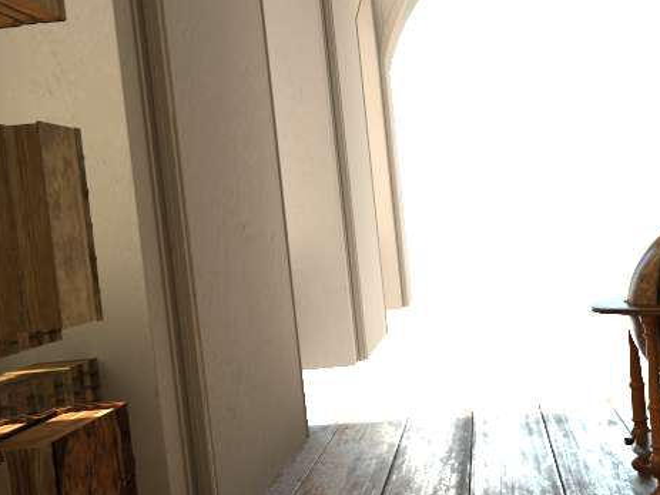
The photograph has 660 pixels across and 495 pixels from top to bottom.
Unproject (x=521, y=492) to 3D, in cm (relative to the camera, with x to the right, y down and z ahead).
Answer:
(102, 131, 663)

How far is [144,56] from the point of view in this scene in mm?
6157

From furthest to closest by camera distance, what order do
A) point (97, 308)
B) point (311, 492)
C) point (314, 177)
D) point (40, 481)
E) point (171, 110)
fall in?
point (314, 177)
point (311, 492)
point (171, 110)
point (97, 308)
point (40, 481)

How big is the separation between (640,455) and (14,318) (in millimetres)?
5047

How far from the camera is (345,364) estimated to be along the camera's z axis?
1360cm

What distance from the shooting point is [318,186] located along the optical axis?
13.6 m

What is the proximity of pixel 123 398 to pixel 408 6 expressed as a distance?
57.3 ft

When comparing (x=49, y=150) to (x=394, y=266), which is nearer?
(x=49, y=150)

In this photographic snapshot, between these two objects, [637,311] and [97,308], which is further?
[637,311]

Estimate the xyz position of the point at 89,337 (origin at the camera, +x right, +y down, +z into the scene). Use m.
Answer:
(-1.07, 0.41, 5.80)

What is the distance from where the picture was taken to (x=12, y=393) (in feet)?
15.7

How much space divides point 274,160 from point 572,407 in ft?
9.33

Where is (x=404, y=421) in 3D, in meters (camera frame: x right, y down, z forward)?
(0.56, 1.31, 9.46)

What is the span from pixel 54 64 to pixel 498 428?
4.28 metres

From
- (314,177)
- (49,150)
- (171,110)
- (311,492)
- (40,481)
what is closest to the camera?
(40,481)

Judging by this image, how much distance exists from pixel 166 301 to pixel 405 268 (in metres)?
16.3

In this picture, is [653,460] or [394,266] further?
[394,266]

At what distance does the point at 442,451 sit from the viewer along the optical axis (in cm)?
808

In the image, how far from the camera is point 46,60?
579 cm

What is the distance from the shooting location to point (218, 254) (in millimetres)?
6913

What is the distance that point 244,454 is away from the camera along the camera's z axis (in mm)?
7017

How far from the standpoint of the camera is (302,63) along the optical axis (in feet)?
44.5

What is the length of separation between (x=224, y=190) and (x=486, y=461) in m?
2.25
